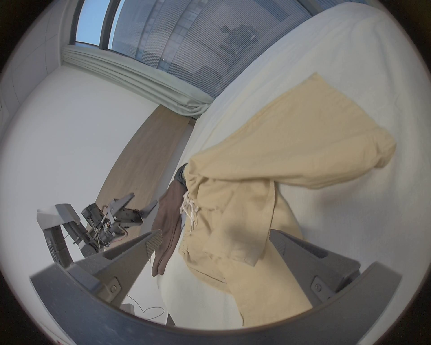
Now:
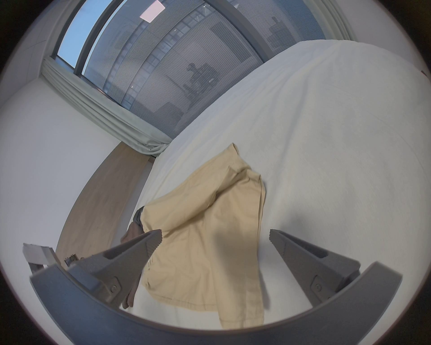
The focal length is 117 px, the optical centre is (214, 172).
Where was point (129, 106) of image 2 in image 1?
[166, 68]
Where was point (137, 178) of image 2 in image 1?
[178, 139]
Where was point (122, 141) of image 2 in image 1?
[160, 104]
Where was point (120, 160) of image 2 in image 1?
[160, 122]
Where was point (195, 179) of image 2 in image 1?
[262, 118]
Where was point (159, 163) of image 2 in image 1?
[202, 122]
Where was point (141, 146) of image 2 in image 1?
[181, 108]
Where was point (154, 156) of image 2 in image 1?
[195, 118]
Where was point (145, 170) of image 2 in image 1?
[186, 132]
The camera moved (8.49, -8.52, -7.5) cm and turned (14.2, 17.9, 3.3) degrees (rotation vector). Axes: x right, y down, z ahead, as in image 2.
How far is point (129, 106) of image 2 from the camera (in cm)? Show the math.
Same point in image 1: (166, 68)
Lens distortion: too large to triangulate
Depth by eye: about 99.0 cm
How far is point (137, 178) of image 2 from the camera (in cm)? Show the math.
Same point in image 1: (178, 139)
Lens distortion: too large to triangulate
Depth by eye: about 104.7 cm
